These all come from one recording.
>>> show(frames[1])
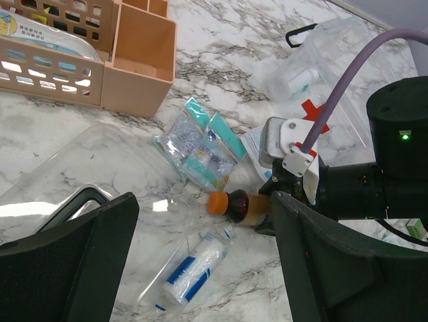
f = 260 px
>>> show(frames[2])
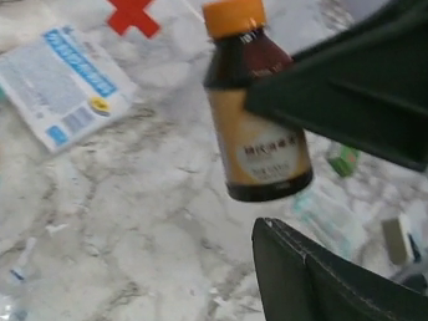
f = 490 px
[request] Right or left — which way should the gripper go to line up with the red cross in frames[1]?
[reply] right
